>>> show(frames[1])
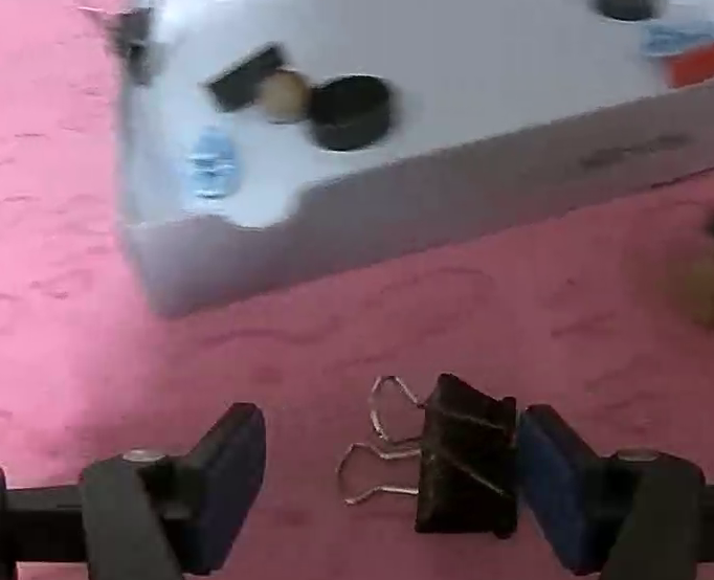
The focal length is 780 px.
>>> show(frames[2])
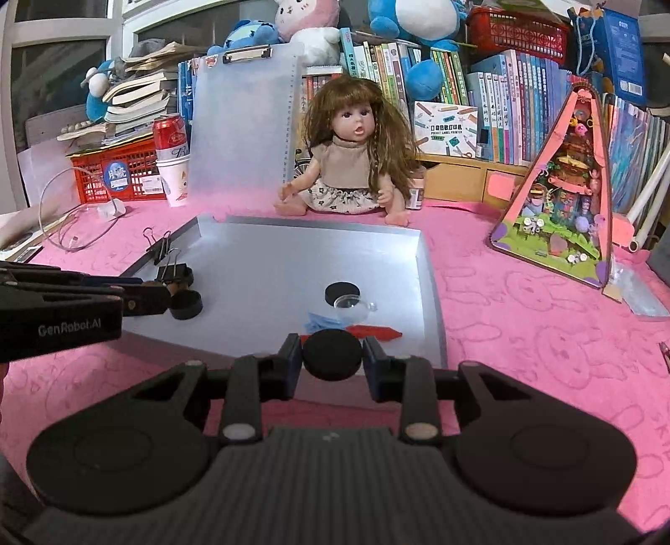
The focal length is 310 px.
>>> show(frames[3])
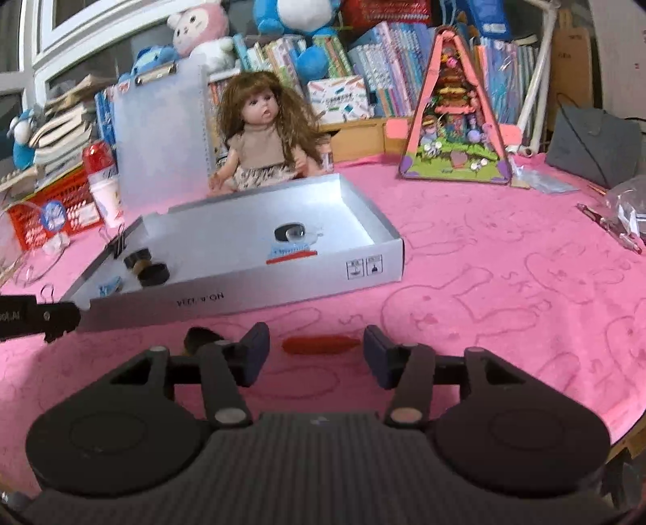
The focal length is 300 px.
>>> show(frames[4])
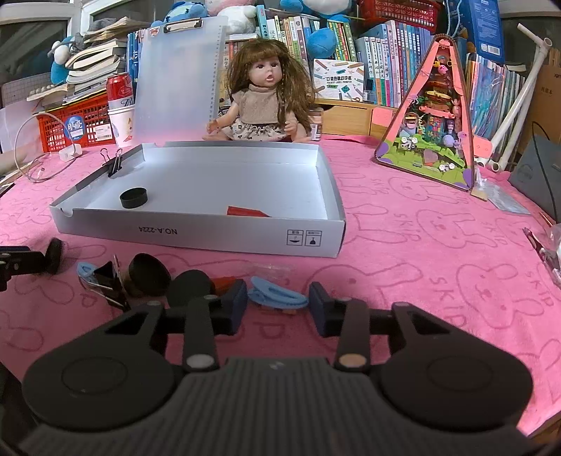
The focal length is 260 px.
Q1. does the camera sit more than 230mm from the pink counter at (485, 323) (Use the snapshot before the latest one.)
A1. no

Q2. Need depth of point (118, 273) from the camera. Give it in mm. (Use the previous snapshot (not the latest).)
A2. 294mm.

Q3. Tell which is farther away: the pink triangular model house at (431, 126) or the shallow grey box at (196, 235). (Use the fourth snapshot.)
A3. I think the pink triangular model house.

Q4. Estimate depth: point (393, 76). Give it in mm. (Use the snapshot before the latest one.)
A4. Around 561mm.

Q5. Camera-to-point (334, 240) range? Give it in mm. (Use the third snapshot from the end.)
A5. Around 380mm.

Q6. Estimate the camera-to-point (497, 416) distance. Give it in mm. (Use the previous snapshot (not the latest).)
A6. Its depth is about 50mm.

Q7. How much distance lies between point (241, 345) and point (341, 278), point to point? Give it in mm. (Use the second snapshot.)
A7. I'd say 130mm.

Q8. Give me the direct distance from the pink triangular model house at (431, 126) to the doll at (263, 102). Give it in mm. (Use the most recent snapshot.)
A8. I get 324mm.

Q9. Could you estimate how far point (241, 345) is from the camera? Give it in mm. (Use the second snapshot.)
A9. Around 243mm.

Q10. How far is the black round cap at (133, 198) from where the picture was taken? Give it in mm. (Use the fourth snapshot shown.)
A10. 275mm.

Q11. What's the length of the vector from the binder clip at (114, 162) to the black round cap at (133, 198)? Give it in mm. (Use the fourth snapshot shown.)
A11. I'd say 97mm.

